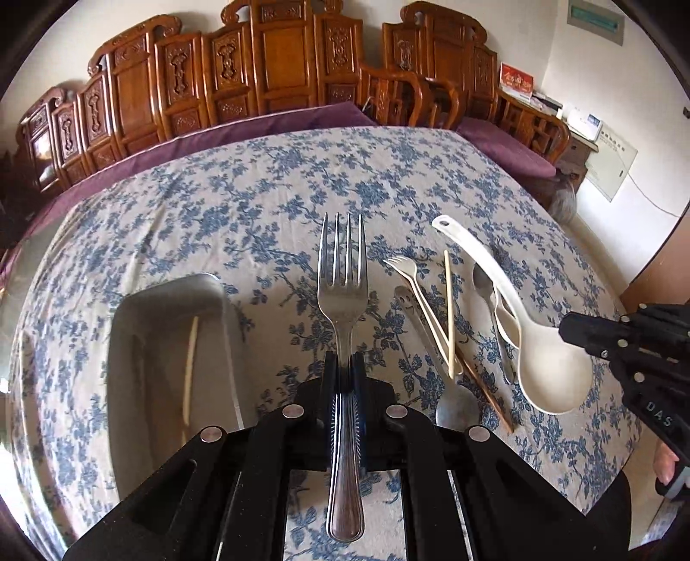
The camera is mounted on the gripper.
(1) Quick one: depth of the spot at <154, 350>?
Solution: ~213 mm
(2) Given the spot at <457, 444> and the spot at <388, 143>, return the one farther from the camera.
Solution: the spot at <388, 143>
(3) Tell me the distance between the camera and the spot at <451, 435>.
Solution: ~71 mm
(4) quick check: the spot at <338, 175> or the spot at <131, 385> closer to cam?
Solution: the spot at <131, 385>
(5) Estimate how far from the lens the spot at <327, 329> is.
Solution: ~243 mm
